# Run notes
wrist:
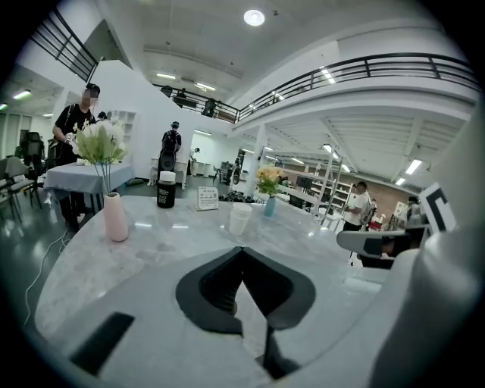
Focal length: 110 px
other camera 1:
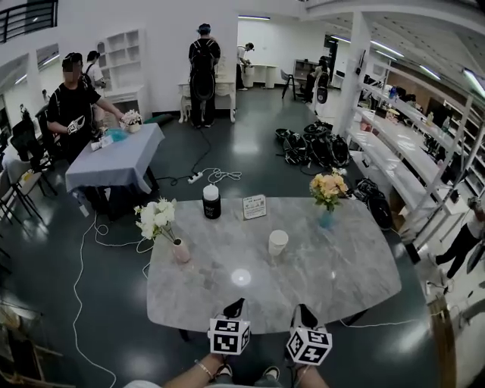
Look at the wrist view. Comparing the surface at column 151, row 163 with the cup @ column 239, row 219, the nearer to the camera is the cup @ column 239, row 219.
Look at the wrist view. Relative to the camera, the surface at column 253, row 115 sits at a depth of 3.48 m.
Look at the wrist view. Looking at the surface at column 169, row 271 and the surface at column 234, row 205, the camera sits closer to the surface at column 169, row 271.
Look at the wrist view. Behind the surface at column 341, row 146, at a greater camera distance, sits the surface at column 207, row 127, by 1.57 m.
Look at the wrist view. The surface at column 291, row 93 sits 2.56 m from the camera.
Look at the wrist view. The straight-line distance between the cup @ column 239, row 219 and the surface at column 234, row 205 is 0.05 m.
